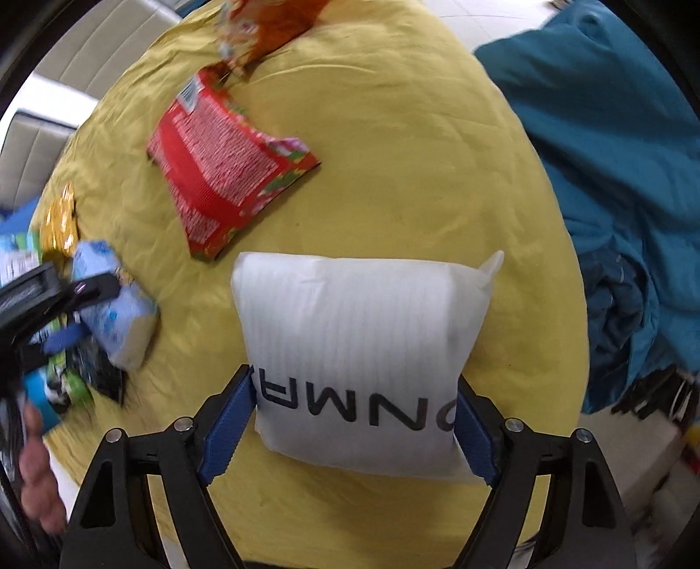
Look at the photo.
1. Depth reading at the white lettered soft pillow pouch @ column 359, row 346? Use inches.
approx. 3.4 in
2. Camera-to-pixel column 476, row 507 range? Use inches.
approx. 5.5 in
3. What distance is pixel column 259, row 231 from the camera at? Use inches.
approx. 4.9 in
